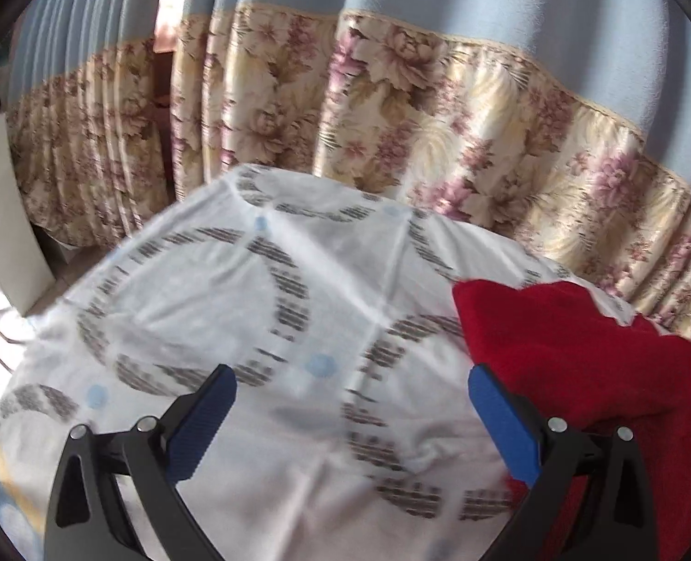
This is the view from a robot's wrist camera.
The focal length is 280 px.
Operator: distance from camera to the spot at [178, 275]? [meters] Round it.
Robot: I'd estimate 0.19 m.
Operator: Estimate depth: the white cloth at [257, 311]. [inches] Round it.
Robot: I'd estimate 7 in.
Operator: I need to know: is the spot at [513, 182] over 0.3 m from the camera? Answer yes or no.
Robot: Yes.
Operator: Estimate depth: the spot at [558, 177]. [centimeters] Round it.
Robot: That's 38 cm.
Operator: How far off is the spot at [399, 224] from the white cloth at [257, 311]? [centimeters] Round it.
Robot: They're about 17 cm apart.
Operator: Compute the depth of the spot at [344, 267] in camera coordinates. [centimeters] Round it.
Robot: 22 cm, roughly.
